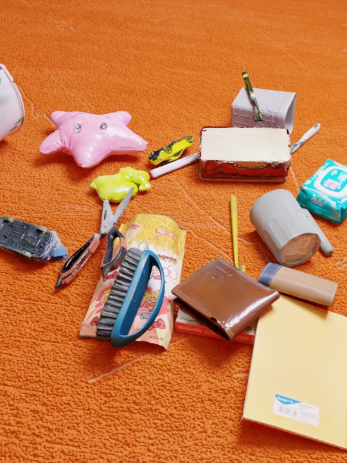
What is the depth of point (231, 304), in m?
0.82
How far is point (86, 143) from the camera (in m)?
1.06
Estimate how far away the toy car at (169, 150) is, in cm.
112.0
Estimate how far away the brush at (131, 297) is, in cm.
80.4
